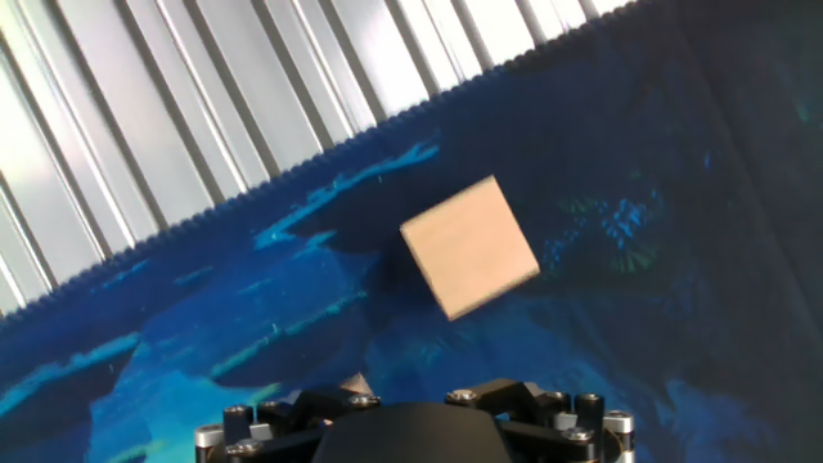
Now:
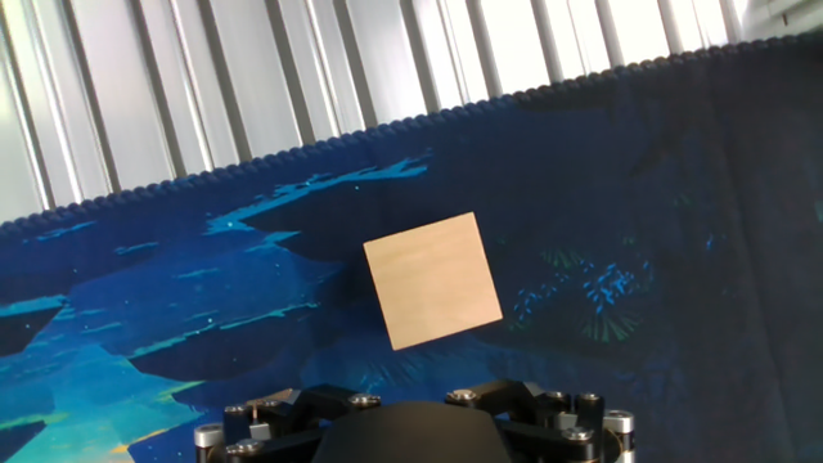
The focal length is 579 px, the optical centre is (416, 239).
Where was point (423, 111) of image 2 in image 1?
[425, 95]
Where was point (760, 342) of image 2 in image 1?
[771, 242]
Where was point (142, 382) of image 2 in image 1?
[226, 395]
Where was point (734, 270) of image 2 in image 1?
[735, 182]
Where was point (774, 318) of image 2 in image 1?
[780, 217]
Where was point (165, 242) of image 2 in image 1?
[218, 265]
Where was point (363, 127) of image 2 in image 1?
[374, 123]
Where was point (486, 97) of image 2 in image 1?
[480, 71]
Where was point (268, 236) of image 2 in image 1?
[309, 240]
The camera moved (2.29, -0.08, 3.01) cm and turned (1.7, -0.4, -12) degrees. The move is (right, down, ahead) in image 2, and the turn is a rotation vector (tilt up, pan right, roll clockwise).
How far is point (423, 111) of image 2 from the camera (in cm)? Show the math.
Match in image 1: (425, 95)
Lens distortion: small
With the camera's turn undone = (425, 95) rotated by (-1.7, 0.4, 12) degrees = (457, 118)
Disparity in x = 457 - 423 = 34 px
Pixels from centre = 457 - 416 = 41 px
Depth = (focal length · move right - pixels from centre · move ahead) / disparity = (579 · 2.29 - 41 · 3.01) / 34 = (1325.91 - 123.41) / 34 = 1202.5 / 34 = 35.4 cm
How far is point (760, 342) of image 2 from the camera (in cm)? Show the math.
Match in image 1: (771, 242)
Lens distortion: small
With the camera's turn undone = (771, 242) rotated by (-1.7, 0.4, 12) degrees = (767, 334)
Disparity in y = 334 - 342 = -8 px, too small to triangulate
Depth by eye ≈ 37.9 cm
